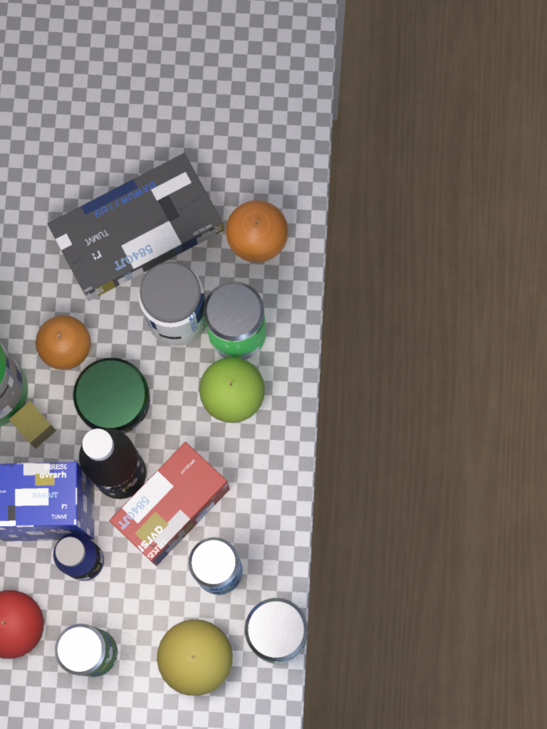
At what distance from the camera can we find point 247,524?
1.979m

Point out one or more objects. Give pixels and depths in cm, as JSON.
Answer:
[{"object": "bottle", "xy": [112, 463], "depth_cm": 181.4}]

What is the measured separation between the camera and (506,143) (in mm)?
2728

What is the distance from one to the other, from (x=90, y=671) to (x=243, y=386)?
354mm

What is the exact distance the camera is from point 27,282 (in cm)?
203.5

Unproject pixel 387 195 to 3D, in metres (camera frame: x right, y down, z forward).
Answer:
(0.176, -0.261, 2.714)

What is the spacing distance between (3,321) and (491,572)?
928 millimetres

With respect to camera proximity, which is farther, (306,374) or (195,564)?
(306,374)

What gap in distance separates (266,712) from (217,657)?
10.3 centimetres

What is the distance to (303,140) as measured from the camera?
2.063m

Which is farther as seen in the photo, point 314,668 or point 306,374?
point 314,668

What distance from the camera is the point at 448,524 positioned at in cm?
261.8

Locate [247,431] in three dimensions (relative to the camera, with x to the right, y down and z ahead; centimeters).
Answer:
(-3.0, 7.6, 199.9)

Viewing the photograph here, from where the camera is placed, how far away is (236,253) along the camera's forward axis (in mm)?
2003

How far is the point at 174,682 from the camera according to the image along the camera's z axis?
74.28 inches

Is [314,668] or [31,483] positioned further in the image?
[314,668]

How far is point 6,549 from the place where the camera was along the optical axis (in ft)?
6.486

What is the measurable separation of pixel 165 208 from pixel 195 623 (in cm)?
47.3
